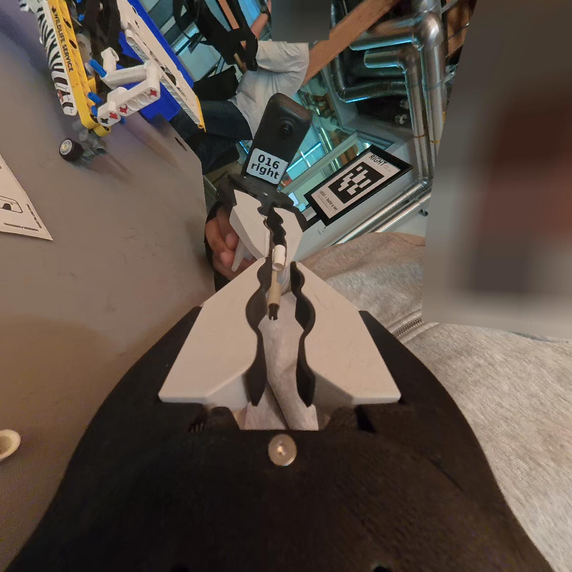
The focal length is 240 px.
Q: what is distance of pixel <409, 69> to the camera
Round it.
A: Roughly 216cm.
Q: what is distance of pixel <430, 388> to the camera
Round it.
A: Roughly 7cm.
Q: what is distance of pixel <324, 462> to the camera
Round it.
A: Roughly 5cm.
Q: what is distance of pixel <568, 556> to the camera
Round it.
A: Roughly 13cm.
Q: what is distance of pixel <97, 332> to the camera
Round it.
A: Roughly 12cm.
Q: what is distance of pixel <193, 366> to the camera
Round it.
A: Roughly 7cm.
